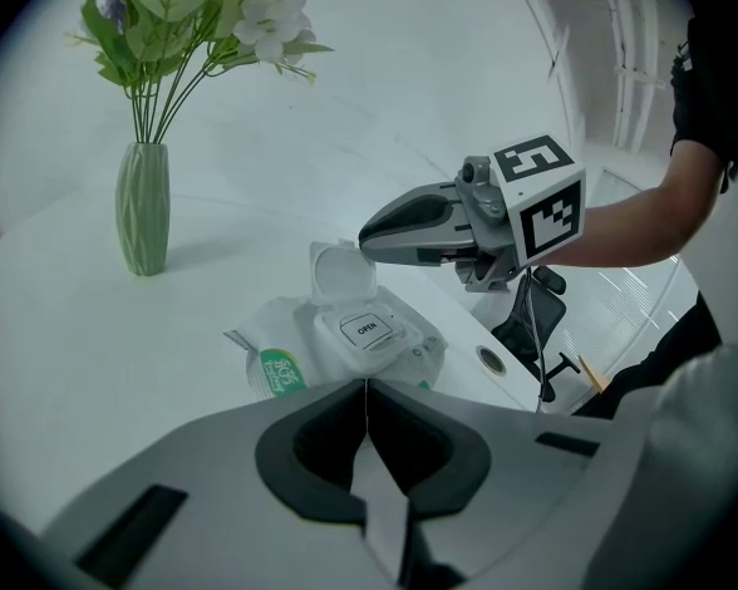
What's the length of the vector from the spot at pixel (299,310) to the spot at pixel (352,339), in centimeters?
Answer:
4.7 cm
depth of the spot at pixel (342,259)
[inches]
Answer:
7.0 in
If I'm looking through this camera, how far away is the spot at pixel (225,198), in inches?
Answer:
14.4 in
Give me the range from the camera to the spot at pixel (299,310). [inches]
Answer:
5.6 in
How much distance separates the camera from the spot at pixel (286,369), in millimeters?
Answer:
102 mm
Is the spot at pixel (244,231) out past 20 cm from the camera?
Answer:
Yes
